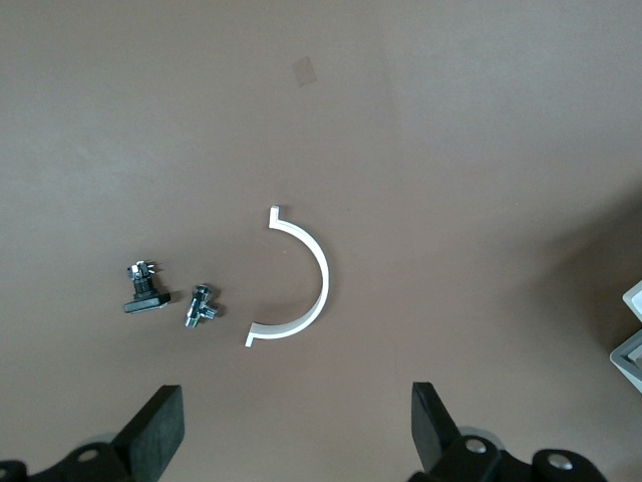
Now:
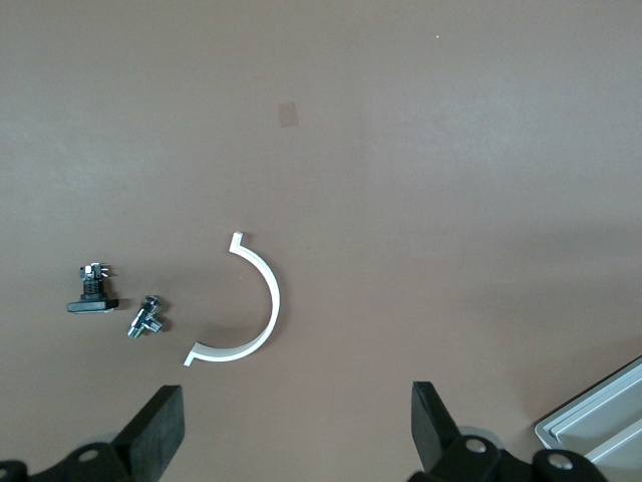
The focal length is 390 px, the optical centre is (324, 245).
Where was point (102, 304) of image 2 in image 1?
[156, 300]
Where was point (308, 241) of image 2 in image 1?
[347, 203]
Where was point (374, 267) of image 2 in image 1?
[420, 218]
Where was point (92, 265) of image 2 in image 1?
[138, 264]
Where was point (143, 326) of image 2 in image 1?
[199, 315]
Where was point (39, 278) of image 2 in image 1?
[91, 285]
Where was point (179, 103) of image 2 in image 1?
[189, 82]
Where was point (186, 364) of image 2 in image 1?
[247, 345]
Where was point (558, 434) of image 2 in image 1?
[635, 359]
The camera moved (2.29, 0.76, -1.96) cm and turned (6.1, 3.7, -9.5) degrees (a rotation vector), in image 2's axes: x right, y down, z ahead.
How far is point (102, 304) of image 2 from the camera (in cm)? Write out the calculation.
Same point in image 1: (156, 300)
Lens distortion: small
With the camera's turn undone = (156, 300) rotated by (-6.1, -3.7, 9.5) degrees = (111, 313)
Disparity in x = 111 - 102 = 9 px, too small to triangulate
Depth: about 50.1 cm
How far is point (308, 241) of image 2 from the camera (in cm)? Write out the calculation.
Same point in image 1: (347, 203)
Lens distortion: small
With the camera's turn undone = (347, 203) rotated by (-6.1, -3.7, 9.5) degrees = (325, 247)
Disparity in x = 325 - 308 = 17 px
Pixels from centre = 325 - 324 = 1 px
Depth = (focal length * move right - pixels from centre * move ahead) / disparity = (390 * 2.29 - 1 * (-1.96)) / 17 = (893.1 - (-1.96)) / 17 = 895.06 / 17 = 52.7 cm
